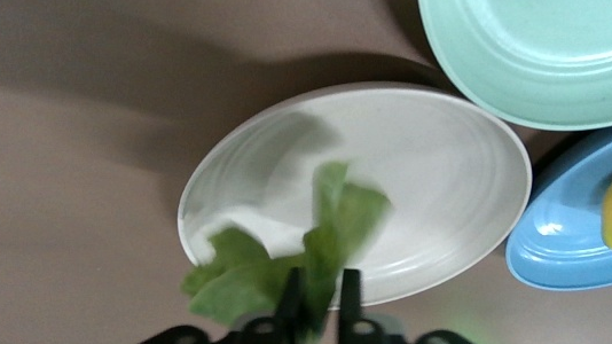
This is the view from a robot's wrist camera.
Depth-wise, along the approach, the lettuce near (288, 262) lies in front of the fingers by 7 mm.
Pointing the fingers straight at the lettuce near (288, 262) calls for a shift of 15 mm to the left and 15 mm up.
